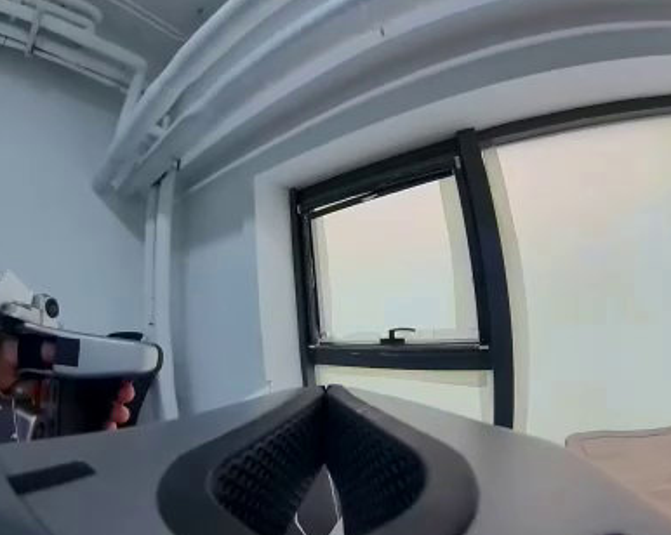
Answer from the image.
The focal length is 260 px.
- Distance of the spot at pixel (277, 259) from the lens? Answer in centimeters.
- 128.3 cm
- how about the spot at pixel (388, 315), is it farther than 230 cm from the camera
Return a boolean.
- false
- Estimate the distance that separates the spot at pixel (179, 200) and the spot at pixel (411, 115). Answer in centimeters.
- 158.6 cm
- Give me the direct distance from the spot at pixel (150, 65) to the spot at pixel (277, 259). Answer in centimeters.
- 163.0 cm
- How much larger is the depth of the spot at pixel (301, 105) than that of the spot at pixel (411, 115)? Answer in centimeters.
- 21.5 cm
